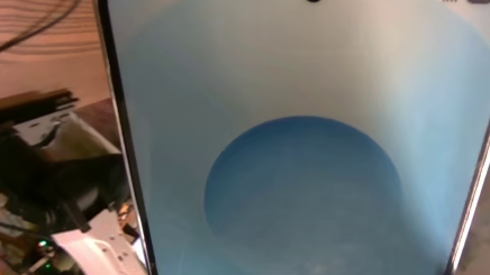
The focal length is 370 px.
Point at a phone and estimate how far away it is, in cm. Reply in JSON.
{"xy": [312, 89], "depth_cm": 6.6}
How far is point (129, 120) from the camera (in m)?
0.068
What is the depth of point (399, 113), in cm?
6.7
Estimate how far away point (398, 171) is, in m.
0.072
